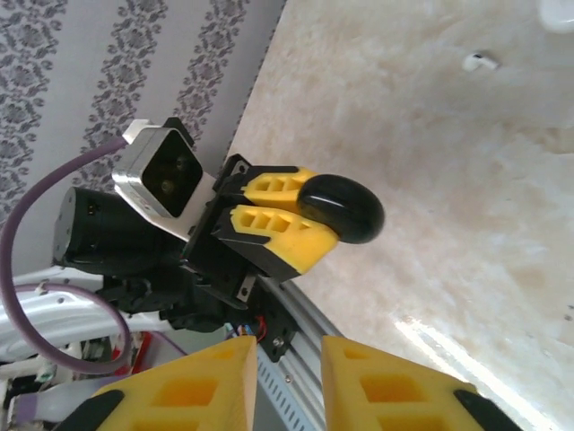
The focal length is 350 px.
[request] How much farther into the scene does the surface at (380, 116) lie than the surface at (126, 173)? Round it.
[reply] That's about 0.24m.
[request] How much farther into the scene does the surface at (247, 31) lie than the surface at (60, 48)? Round it.
[reply] That's about 0.14m.
[request] How much farther into the scene does the surface at (154, 283) lie than the surface at (257, 204)? Round it.
[reply] That's about 0.10m.
[request] Give me the depth of the surface at (64, 131). Round it.
[reply] Close to 0.59m.
[request] From the surface at (380, 116), how far is the surface at (247, 31)? Round it.
[reply] Close to 0.40m.
[request] Next, the distance between the surface at (60, 48) and the surface at (257, 204). Round it.
[reply] 0.52m
